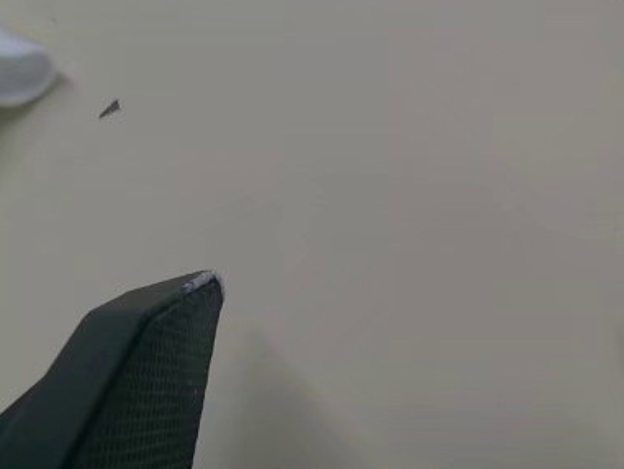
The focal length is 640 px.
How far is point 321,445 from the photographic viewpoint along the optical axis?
0.11 meters

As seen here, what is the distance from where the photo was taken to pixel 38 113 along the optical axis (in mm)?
175

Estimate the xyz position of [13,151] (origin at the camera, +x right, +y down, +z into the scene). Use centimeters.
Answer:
(-7.3, -2.1, 16.7)

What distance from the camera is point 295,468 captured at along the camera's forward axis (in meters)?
0.11

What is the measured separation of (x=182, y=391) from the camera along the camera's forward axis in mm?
87

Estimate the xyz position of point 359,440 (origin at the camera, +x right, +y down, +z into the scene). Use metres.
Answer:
(0.008, 0.035, 0.110)

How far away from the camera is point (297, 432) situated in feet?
0.36

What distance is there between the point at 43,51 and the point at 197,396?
0.13m

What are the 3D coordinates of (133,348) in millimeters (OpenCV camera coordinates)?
(-19, 12, 72)

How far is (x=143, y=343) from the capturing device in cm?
7.4

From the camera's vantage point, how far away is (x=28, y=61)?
0.18m

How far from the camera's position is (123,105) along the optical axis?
175mm

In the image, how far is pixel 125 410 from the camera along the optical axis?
68 millimetres
